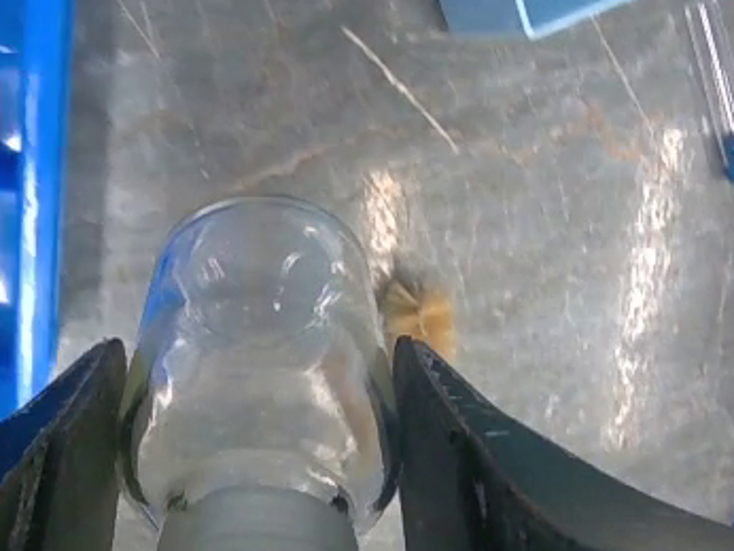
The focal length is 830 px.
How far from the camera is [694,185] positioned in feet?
1.262

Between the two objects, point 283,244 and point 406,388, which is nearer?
point 406,388

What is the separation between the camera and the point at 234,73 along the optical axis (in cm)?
31.9

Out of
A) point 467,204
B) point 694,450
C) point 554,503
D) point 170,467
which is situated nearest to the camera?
point 554,503

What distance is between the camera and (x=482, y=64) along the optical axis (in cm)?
34.5

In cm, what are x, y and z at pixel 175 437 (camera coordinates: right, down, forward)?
(-2.9, 2.4, 12.3)

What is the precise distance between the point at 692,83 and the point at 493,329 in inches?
5.35

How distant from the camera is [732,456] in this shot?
0.428 m

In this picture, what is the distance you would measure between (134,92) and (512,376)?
0.677ft

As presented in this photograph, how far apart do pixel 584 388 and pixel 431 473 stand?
0.303 meters

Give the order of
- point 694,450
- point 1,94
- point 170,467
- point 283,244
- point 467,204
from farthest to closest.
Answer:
1. point 694,450
2. point 467,204
3. point 1,94
4. point 283,244
5. point 170,467

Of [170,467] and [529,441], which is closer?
[529,441]

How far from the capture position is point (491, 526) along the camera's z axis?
8.4 cm

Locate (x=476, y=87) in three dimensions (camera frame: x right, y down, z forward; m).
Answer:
(0.044, -0.077, 0.347)

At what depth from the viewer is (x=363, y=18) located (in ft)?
1.074

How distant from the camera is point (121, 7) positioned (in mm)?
302

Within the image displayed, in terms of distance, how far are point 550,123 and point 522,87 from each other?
0.066 ft

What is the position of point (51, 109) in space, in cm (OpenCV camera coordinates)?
(-8.9, -4.7, 22.5)

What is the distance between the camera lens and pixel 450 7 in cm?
32.2

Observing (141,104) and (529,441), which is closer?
(529,441)

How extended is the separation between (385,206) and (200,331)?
8.71 inches

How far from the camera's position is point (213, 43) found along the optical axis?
315mm

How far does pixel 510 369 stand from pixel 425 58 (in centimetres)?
14.4
